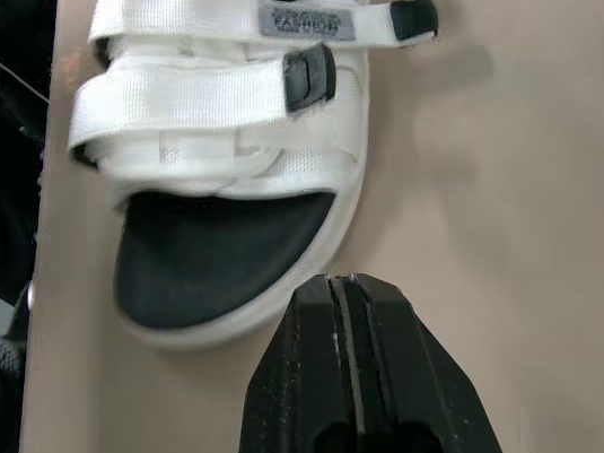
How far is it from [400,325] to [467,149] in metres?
0.103

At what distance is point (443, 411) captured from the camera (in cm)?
5.8

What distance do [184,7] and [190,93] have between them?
3.2cm

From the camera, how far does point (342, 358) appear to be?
2.51 inches

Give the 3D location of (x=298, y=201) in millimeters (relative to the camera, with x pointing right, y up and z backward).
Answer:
(-1, 9, -150)

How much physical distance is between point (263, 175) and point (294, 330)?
90 mm

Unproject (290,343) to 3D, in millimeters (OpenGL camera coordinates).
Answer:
(-2, -18, -68)

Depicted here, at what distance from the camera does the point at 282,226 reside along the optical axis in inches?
5.81

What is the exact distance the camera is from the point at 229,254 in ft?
0.492

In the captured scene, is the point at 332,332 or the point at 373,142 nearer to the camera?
the point at 332,332

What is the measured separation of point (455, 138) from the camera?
157mm

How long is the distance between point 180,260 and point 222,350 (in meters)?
0.038

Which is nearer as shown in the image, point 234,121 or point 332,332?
point 332,332

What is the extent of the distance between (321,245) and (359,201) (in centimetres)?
2.2

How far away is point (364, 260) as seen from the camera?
14.4 cm

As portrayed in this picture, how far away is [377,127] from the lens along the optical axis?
0.543 feet

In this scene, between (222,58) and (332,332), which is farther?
(222,58)

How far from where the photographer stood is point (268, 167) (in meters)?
0.151

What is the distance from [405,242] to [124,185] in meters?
0.101

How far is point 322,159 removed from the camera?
149 millimetres

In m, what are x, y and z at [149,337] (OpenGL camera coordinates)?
(-0.051, -0.037, -0.148)
